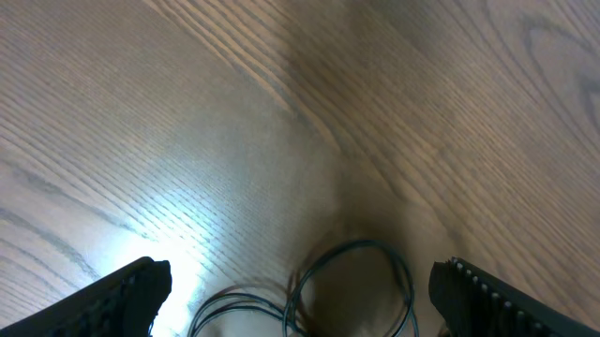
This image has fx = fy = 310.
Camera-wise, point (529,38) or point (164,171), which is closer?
Point (164,171)
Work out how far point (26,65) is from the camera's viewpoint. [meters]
Around 0.273 meters
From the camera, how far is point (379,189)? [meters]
Around 0.337 meters
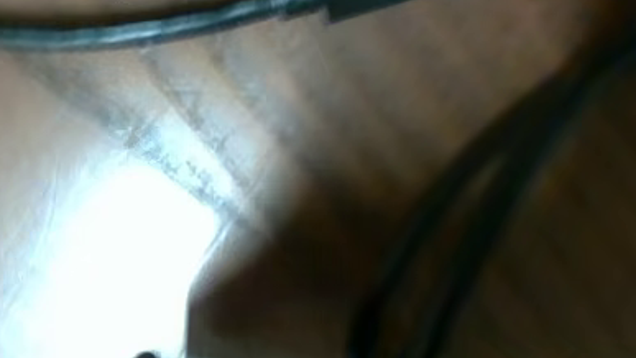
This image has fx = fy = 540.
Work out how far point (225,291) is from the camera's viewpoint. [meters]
Around 0.099 meters
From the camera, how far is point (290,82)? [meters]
Around 0.089 meters
